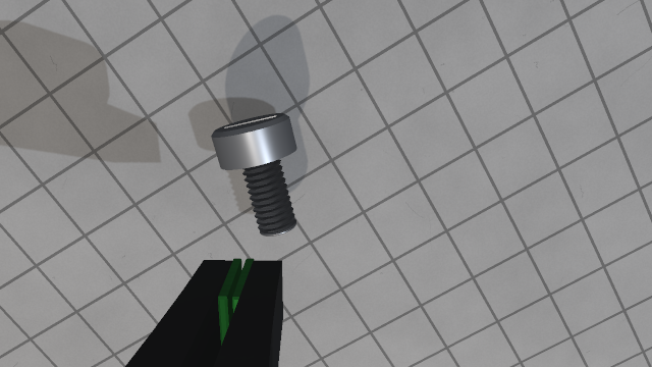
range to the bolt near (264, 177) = 167 mm
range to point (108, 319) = 207 mm
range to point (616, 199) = 198 mm
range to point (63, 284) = 202 mm
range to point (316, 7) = 172 mm
